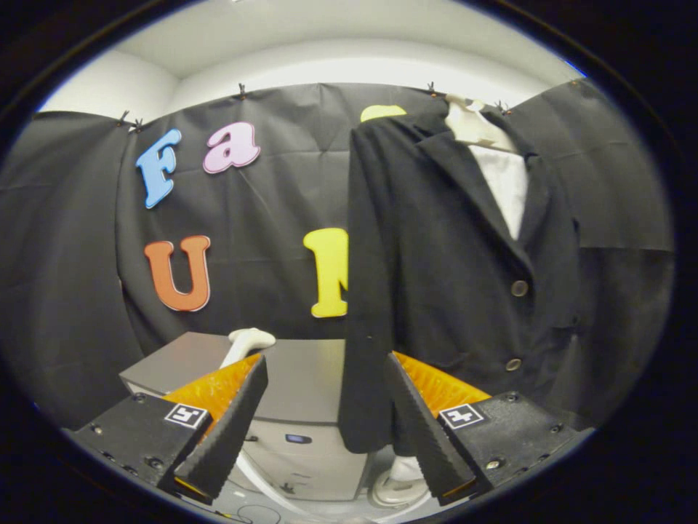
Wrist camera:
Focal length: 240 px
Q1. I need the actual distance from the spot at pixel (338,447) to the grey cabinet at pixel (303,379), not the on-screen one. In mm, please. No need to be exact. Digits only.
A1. 180

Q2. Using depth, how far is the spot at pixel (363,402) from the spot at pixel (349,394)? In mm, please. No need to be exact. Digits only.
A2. 22

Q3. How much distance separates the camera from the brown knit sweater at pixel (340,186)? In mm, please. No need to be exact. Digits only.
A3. No brown knit sweater in this image.

